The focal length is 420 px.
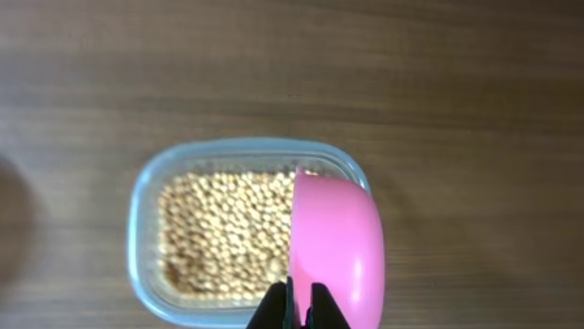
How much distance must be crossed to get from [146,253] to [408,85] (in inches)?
11.00

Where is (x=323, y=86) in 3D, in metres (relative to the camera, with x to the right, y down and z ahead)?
(0.030, -0.073, 0.393)

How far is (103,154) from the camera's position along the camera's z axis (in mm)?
349

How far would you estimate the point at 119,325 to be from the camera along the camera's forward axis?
0.318 metres

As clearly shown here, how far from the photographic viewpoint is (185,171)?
11.93 inches

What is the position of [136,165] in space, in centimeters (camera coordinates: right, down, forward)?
(-12.8, 0.0, 35.0)

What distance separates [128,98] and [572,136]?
1.404 feet

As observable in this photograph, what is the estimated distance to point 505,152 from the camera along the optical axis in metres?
0.401

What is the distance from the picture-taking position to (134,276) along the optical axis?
26.0 centimetres

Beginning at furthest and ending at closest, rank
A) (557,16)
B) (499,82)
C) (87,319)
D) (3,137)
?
1. (557,16)
2. (499,82)
3. (3,137)
4. (87,319)

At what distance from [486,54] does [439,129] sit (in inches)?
4.20

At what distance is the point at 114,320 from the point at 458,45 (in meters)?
0.401

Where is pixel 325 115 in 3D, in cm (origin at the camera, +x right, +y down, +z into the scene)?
(3.1, -4.5, 38.5)

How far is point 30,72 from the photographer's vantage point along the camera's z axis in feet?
1.176

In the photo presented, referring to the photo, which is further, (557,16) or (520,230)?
(557,16)

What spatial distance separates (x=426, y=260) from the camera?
36.3cm

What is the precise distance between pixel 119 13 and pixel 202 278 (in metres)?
0.251

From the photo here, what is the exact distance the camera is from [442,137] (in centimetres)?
39.6

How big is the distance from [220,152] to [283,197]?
0.216 feet

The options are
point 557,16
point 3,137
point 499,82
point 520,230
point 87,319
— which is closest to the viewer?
point 87,319

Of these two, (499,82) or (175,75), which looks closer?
(175,75)

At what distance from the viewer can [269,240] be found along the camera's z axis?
0.323m

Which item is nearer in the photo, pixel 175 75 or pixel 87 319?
pixel 87 319
